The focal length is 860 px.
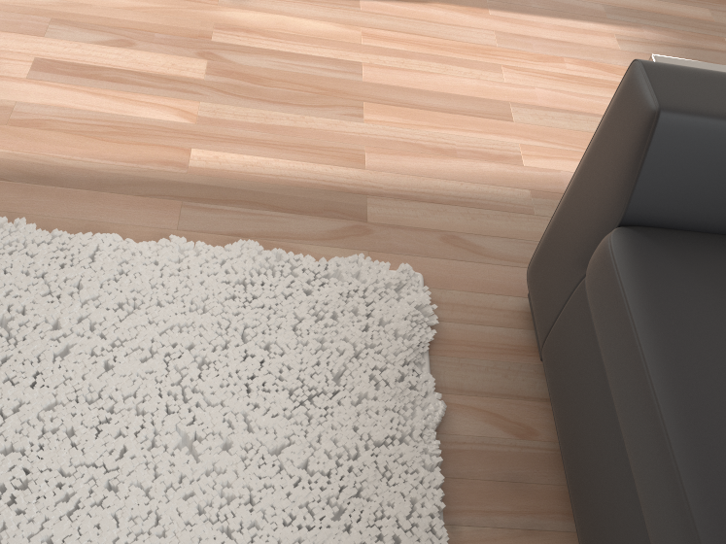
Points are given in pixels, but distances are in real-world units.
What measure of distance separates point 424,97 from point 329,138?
1.09 ft

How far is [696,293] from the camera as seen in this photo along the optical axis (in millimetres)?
1326

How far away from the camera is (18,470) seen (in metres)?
1.42

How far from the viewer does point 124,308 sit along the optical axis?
1.64 m

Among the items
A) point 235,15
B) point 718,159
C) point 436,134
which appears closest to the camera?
point 718,159

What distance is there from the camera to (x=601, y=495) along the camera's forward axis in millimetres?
1406

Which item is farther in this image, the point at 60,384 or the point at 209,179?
the point at 209,179

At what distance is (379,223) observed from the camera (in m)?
1.95

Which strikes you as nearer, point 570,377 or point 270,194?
point 570,377

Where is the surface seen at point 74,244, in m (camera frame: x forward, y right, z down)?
(1.71, -0.57, -0.06)

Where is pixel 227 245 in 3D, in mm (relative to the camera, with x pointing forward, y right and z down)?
(1792, -282, -57)

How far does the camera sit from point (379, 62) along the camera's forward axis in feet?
7.66

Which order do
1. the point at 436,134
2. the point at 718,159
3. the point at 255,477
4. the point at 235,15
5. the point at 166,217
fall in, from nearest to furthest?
the point at 718,159
the point at 255,477
the point at 166,217
the point at 436,134
the point at 235,15

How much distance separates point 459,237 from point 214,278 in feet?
1.91

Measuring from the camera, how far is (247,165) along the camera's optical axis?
198 centimetres

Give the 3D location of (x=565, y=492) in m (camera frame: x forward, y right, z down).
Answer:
(1.62, 0.37, 0.40)

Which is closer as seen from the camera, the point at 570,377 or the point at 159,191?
the point at 570,377

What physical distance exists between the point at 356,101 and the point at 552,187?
21.7 inches

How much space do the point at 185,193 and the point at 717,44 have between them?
188 cm

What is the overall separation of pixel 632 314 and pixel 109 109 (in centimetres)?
132

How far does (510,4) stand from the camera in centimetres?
267

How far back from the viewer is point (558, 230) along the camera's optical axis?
1663 millimetres

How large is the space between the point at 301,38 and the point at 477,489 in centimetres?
133
